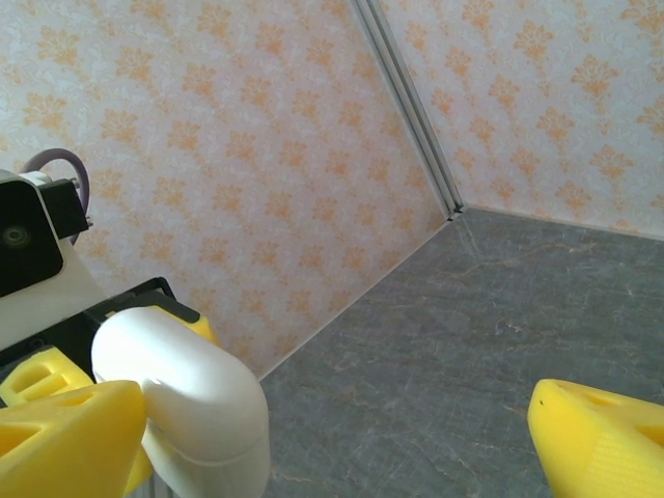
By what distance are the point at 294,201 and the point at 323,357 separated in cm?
28.8

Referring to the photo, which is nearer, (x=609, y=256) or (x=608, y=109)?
(x=608, y=109)

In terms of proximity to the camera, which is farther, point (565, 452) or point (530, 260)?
point (530, 260)

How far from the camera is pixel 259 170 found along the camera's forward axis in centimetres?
72.4

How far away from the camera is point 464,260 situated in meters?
0.708

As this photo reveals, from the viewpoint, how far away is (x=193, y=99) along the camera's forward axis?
652mm

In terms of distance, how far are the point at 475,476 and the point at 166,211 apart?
1.888ft

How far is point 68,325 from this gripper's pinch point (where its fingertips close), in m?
0.126

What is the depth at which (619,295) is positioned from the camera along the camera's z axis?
0.496 metres

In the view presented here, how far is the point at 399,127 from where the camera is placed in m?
0.831

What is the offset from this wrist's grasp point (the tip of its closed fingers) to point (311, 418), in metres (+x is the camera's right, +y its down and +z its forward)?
(-0.036, 0.214, 0.490)

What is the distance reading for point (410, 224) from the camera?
0.892m

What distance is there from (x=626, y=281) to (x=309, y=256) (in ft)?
1.680

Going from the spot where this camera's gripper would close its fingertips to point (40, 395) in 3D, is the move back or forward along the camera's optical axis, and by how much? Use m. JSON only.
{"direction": "forward", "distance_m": 0.029}

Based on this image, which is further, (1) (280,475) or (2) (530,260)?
(2) (530,260)

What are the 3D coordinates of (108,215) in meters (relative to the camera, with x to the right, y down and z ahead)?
(-0.357, -0.048, 0.631)

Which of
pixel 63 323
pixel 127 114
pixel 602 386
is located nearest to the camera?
pixel 63 323

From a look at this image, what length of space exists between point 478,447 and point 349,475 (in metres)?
0.157

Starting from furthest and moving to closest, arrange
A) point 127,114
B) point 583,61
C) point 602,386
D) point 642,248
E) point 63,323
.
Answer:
point 127,114
point 642,248
point 583,61
point 602,386
point 63,323

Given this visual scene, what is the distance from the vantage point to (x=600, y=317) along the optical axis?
48.4cm

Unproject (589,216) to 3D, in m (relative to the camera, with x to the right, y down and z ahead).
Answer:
(0.402, -0.046, 0.638)

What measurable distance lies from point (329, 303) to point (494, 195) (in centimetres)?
39.5

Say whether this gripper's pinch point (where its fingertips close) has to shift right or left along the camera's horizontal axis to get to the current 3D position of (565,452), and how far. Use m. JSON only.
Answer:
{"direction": "right", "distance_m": 0.046}

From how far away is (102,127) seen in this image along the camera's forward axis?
60.5cm

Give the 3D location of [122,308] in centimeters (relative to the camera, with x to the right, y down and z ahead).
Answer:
(-8.5, 2.5, 16.1)

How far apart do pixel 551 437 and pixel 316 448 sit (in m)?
0.509

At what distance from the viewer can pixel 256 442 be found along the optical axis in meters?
0.091
